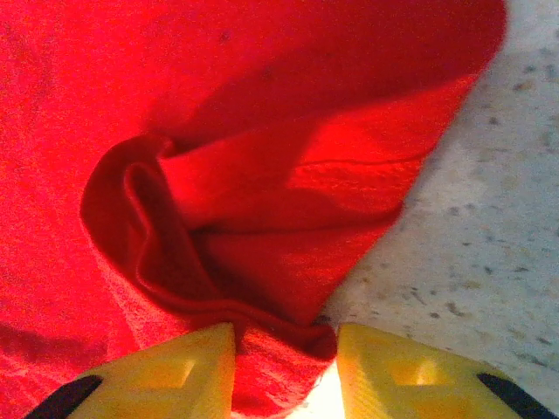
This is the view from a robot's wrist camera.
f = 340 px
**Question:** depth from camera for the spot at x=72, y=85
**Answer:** 0.14 m

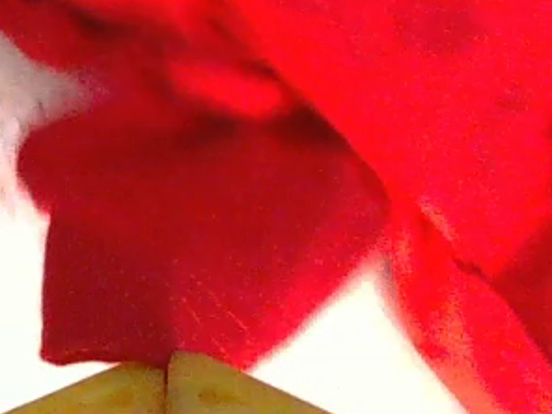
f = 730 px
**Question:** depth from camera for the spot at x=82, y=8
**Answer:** 0.18 m

